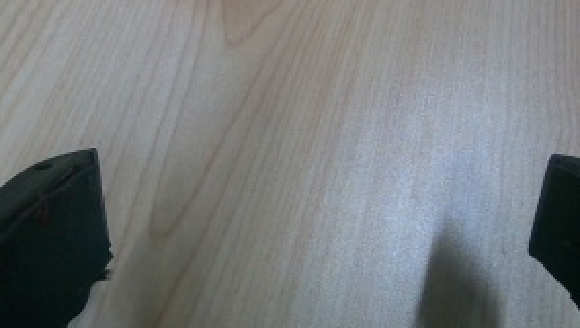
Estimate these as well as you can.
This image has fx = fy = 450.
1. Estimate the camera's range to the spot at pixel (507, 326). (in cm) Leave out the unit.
10.6
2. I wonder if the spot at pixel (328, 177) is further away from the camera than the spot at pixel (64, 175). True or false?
True
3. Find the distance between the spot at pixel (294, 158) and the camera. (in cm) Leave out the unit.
11.7
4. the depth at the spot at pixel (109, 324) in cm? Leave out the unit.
9.9
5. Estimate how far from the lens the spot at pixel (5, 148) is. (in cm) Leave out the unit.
11.2
